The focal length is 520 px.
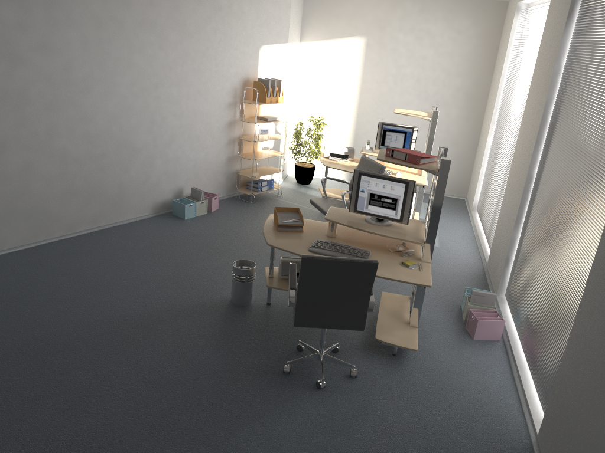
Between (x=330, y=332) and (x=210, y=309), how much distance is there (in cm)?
107

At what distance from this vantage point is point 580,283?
3277 millimetres

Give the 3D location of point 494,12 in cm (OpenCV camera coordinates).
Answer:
(278, -311, 759)

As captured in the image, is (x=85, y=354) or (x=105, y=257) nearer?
(x=85, y=354)

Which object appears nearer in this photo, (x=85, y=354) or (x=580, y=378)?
(x=580, y=378)

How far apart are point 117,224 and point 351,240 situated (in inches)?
123

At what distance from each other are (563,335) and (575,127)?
1542 millimetres

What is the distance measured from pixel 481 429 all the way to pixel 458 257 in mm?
2980

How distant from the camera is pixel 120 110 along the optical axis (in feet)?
19.0

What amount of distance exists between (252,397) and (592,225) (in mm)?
2449

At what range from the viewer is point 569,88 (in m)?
4.17

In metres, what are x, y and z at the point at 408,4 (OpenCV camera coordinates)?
(1.58, -3.31, 7.79)

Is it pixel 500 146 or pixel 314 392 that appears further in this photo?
pixel 500 146

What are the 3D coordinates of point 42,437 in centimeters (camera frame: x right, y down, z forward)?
(-152, 124, 306)

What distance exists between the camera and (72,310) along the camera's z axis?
4.36 meters

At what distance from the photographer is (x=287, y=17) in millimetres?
7400

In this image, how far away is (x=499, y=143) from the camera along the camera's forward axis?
6781 millimetres

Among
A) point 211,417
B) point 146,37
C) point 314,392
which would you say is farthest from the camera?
point 146,37

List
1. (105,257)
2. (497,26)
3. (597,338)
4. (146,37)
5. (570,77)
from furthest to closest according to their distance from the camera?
(497,26), (146,37), (105,257), (570,77), (597,338)

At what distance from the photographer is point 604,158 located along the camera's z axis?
3.21 metres

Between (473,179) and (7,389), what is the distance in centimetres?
684

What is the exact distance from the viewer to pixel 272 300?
4.83m

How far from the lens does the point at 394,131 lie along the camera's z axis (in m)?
6.86
